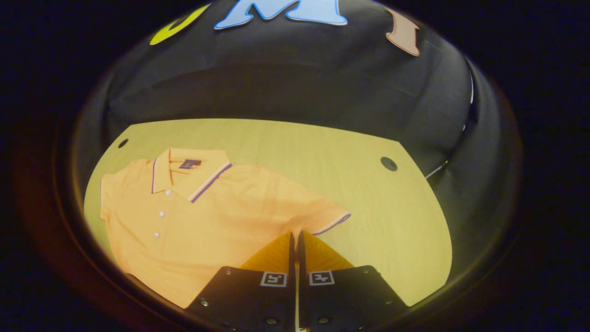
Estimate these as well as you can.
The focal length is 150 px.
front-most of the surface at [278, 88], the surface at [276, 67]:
surface at [276, 67]
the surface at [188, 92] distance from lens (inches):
12.6
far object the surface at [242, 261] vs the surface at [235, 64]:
surface at [235, 64]
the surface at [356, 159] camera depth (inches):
13.1
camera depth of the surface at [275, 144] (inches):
13.3
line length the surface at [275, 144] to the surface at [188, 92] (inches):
14.7
